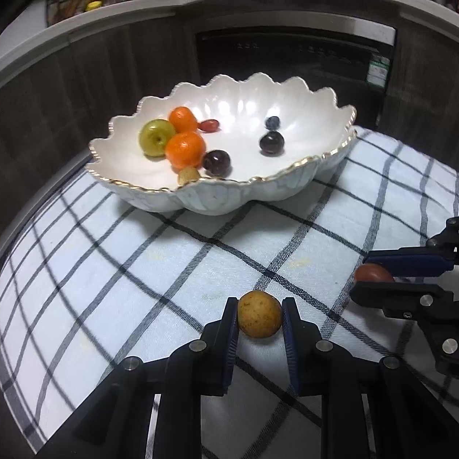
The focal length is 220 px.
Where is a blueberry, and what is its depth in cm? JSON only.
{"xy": [272, 123], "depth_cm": 26.0}
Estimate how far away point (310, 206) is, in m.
0.20
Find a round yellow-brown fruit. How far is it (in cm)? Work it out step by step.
Location: (259, 319)
Edge pixels: (237, 314), (282, 314)
Span in the image = 282 - 237 = 45 px
True span ≈ 2.2 cm
Depth = focal length · true span / span in the image = 220 · 2.2 / 45 = 10.8 cm
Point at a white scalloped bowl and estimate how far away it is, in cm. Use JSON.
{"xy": [227, 196], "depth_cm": 13.3}
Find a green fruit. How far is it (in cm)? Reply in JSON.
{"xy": [156, 137], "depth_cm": 21.3}
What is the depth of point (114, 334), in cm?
12.7
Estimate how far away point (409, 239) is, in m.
0.17
